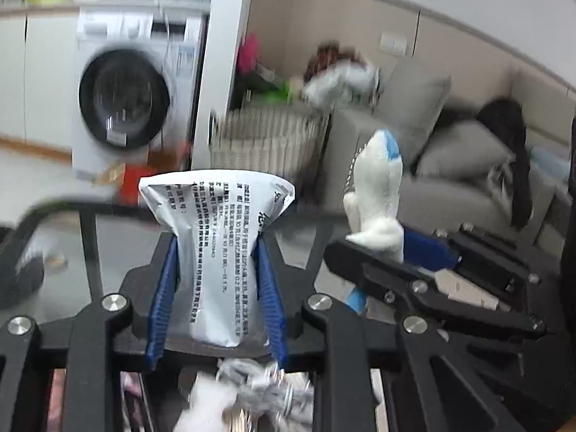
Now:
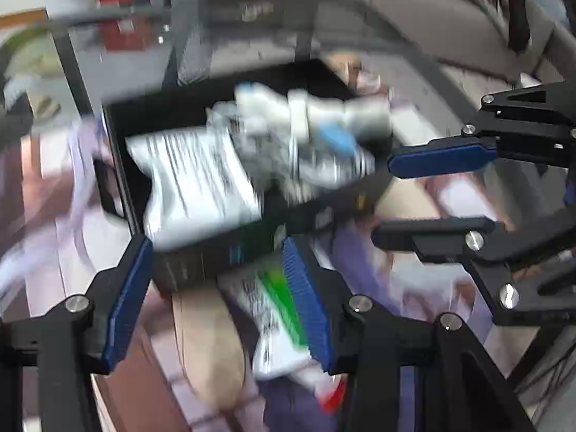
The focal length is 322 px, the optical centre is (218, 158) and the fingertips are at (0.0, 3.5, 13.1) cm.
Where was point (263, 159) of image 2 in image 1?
[261, 402]
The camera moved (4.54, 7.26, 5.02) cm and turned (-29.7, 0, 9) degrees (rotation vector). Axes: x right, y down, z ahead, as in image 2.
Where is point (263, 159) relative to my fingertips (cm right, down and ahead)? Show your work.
In image 1: (261, 402)
Lens distortion: too large to triangulate
Depth by eye ≈ 21.9 cm
Right of the camera = (x − centre x) × depth ÷ focal length = (263 − 218) × 21.9 ÷ 322 = 3.1 cm
Down from the camera = (y − centre y) × depth ÷ focal length = (159 − 158) × 21.9 ÷ 322 = 0.1 cm
From the fingertips = (right, down, depth) − fingertips = (3.1, 0.1, 21.9) − (0.0, 3.5, 13.1) = (3.1, -3.4, 8.8) cm
Would the fingertips close on that exact spot? no
